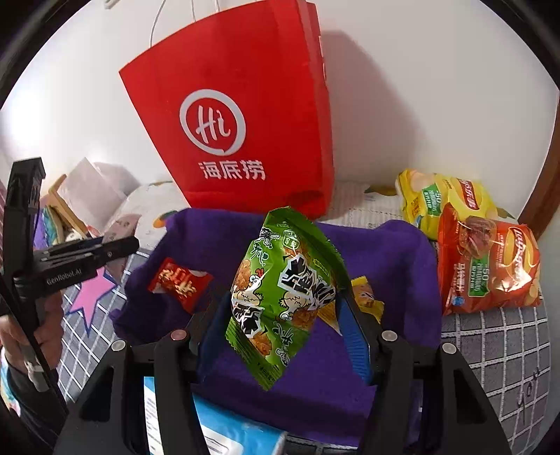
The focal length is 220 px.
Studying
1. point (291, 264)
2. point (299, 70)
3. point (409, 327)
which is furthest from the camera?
point (409, 327)

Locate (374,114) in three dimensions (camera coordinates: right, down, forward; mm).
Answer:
(130, -179, 254)

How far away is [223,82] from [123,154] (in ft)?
1.486

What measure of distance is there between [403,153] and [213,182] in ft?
0.964

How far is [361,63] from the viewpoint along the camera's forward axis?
0.200 meters

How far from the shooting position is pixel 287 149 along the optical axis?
0.208 m

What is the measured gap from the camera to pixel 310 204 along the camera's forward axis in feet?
0.875

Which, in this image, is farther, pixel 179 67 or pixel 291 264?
pixel 179 67

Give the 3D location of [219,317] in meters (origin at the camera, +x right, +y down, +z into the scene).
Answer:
(-0.029, 0.035, 0.089)

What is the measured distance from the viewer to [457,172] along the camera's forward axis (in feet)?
0.889

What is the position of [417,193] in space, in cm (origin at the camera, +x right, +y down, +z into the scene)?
(17.0, -5.8, 23.5)

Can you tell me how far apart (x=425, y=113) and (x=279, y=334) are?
1.094 ft

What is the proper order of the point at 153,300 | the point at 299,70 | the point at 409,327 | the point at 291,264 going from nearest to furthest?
the point at 291,264 < the point at 299,70 < the point at 409,327 < the point at 153,300

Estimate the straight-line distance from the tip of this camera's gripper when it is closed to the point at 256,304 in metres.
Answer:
0.043

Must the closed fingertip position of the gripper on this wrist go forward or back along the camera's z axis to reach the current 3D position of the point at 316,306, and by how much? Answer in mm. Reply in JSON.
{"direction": "back", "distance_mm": 32}

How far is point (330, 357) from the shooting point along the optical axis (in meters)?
0.178

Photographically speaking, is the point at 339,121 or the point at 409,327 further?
the point at 339,121

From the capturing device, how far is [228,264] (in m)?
0.265

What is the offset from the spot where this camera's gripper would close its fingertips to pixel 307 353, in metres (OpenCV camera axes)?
(0.021, 0.074, 0.055)

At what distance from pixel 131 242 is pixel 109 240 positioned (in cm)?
3.7

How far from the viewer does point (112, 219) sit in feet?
1.341

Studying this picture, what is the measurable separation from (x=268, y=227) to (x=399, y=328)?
171 millimetres

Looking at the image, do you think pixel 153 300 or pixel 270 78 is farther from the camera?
pixel 153 300

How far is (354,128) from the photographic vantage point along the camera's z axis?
28.1 centimetres

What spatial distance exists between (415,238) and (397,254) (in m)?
0.027

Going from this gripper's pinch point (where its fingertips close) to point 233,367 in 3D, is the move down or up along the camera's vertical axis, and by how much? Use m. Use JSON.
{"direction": "down", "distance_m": 0.093}

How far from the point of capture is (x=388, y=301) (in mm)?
200
